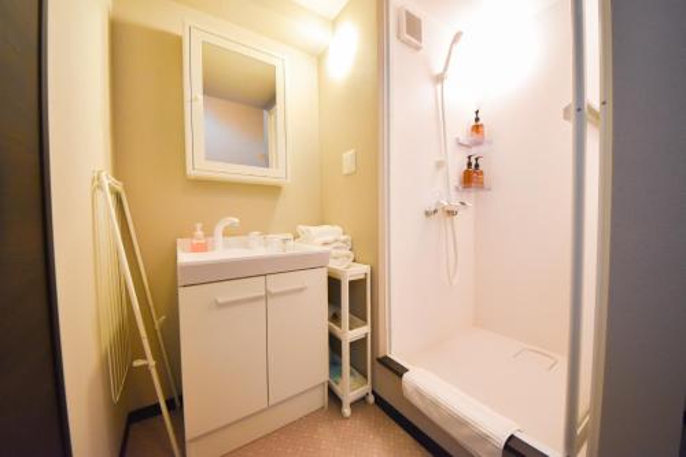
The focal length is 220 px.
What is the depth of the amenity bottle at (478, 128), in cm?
143.7
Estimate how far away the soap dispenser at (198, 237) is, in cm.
108.1
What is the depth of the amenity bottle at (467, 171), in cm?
141.7
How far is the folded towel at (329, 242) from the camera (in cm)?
129.0
